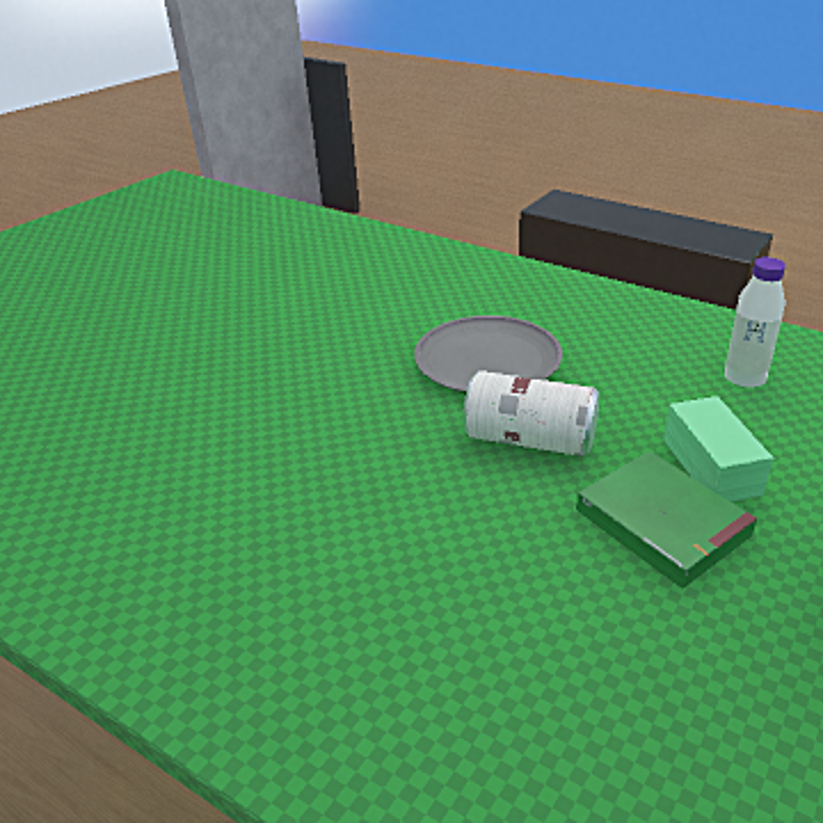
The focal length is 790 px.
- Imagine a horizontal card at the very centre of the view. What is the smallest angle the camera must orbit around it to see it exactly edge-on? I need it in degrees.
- 35°
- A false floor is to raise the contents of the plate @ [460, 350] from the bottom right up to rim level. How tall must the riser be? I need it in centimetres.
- 1.1 cm
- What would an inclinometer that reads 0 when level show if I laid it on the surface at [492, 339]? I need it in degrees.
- 2°
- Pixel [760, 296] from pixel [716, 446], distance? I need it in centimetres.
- 19.5 cm
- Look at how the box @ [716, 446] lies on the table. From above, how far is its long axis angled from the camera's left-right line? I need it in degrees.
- 79°
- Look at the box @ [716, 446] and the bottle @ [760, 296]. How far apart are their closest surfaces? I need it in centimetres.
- 9.9 cm
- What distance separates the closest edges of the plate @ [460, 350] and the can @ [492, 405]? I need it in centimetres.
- 1.9 cm
